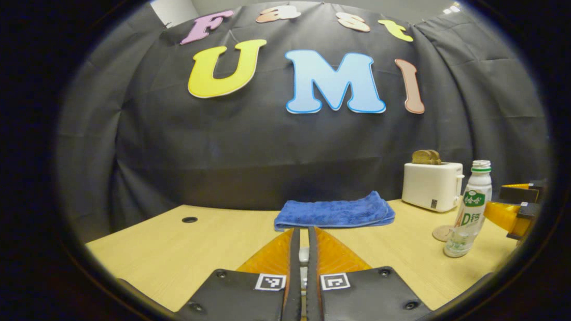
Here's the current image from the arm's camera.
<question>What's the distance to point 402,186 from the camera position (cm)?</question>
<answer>Relative to the camera, point 402,186 sits at a depth of 54.2 centimetres.</answer>
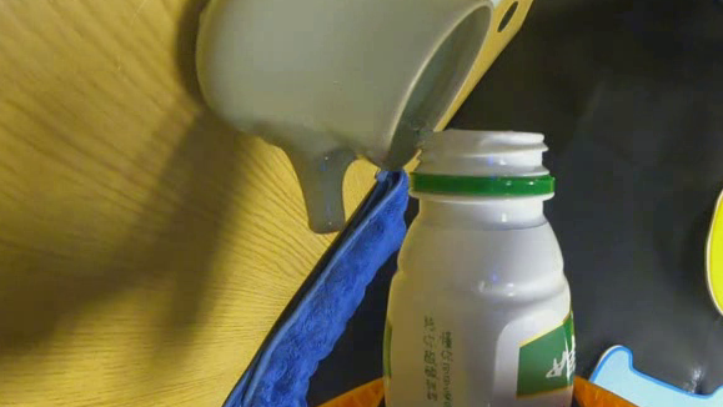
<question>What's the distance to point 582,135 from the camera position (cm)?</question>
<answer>Relative to the camera, point 582,135 sits at a depth of 54.1 centimetres.</answer>
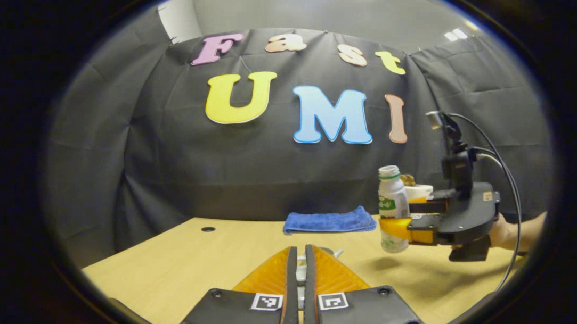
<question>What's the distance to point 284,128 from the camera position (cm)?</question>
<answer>Relative to the camera, point 284,128 sits at a depth of 72.9 centimetres.</answer>
